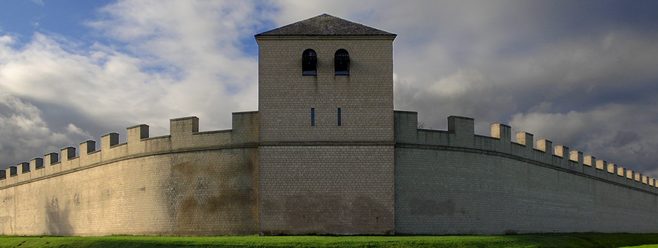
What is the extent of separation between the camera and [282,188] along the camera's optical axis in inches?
1127

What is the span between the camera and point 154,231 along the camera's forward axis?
3068 centimetres

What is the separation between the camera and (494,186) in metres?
32.8

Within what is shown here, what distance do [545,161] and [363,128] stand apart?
553 inches

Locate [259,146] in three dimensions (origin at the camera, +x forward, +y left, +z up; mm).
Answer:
(29037, 3324, -1088)

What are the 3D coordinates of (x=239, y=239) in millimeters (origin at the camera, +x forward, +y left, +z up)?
(25107, 3739, -4807)

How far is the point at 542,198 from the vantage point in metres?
36.4

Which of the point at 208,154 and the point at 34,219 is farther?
the point at 34,219

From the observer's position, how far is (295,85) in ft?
97.1

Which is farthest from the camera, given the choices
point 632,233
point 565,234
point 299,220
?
point 632,233

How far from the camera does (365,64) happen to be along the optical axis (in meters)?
30.2

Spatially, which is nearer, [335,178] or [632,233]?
[335,178]

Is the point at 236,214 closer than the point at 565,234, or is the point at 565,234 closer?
the point at 236,214

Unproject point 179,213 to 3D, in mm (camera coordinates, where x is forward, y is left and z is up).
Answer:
(30038, 7489, -4482)

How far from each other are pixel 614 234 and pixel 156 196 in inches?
1131

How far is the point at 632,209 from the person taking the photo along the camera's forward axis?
47977 millimetres

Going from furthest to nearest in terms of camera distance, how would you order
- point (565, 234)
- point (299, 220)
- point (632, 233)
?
1. point (632, 233)
2. point (565, 234)
3. point (299, 220)

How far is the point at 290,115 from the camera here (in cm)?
2932

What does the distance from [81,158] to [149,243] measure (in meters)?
15.3

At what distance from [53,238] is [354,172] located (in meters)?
15.1

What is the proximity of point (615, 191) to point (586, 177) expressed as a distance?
18.5 ft

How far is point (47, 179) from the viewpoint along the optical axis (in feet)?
132

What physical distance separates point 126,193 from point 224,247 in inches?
473
